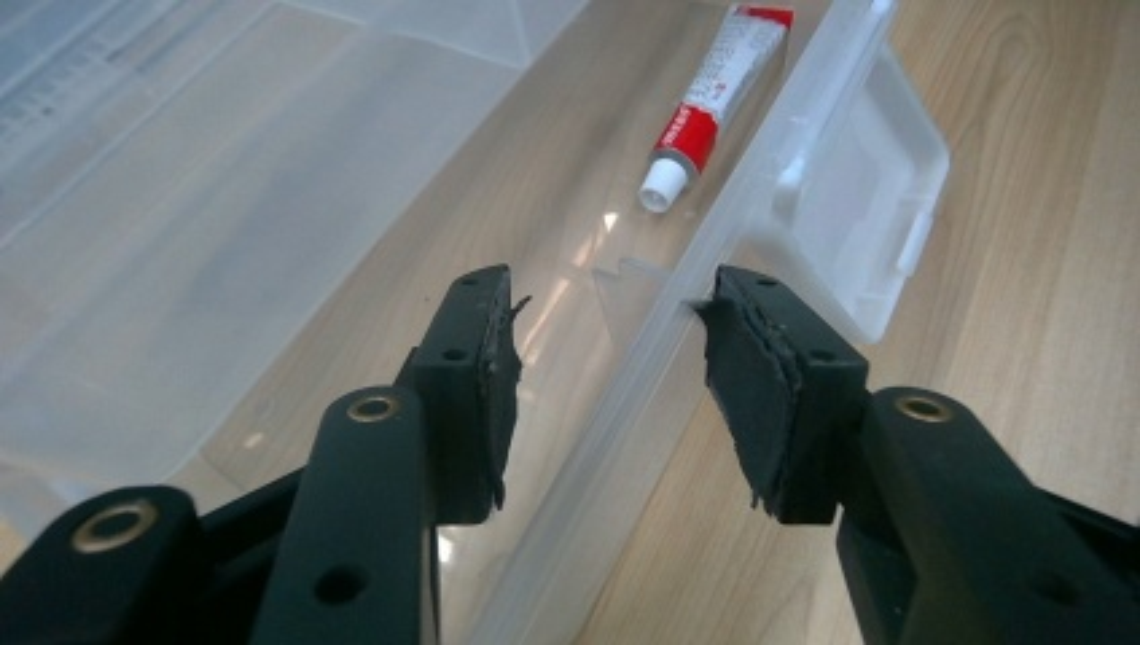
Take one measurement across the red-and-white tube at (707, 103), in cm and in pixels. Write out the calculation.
Physical size: about 2.0 cm
Edge pixels: (688, 92), (730, 116)
Apparent size = sqrt((730 - 688)^2 + (116 - 92)^2) = 48 px
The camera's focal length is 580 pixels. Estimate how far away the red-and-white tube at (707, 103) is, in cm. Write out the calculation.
Depth = focal length * physical size / apparent size = 580 * 2.0 / 48 = 24.2 cm
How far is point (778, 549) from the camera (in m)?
0.173
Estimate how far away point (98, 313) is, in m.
0.270
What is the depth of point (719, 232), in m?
0.106
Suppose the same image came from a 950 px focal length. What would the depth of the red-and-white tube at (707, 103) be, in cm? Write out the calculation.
Depth = focal length * physical size / apparent size = 950 * 2.0 / 48 = 39.6 cm
